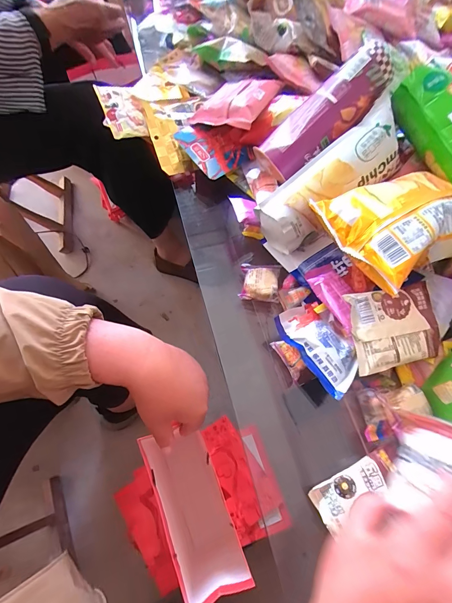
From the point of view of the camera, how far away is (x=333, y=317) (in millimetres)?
365

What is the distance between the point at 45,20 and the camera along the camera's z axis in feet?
1.943

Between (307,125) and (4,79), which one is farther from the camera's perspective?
(4,79)

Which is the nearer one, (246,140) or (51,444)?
(246,140)

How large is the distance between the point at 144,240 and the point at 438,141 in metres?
0.831

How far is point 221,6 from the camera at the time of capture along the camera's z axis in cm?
61.0

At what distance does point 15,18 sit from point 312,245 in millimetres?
595

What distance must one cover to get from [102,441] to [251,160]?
724mm

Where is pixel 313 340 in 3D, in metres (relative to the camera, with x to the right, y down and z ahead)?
(0.099, 0.046, 0.352)

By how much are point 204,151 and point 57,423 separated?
730mm

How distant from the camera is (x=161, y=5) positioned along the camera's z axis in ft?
2.183

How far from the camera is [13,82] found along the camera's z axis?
1.840ft

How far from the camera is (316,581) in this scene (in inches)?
9.09

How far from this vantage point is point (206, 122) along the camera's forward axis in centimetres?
48.8

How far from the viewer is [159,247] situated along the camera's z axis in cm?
95.0

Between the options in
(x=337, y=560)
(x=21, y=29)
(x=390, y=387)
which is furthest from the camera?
(x=21, y=29)

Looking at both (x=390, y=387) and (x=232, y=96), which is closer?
(x=390, y=387)

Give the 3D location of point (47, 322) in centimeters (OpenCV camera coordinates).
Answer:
(-17.1, 2.1, 28.6)

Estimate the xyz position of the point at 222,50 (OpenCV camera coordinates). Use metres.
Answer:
(-0.007, -0.407, 0.526)

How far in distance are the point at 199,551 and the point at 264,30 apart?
0.864 metres

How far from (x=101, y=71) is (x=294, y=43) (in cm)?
53.2

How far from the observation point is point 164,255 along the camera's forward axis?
0.948 meters

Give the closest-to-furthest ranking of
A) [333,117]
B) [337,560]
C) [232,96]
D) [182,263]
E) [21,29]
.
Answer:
[337,560] < [333,117] < [232,96] < [21,29] < [182,263]
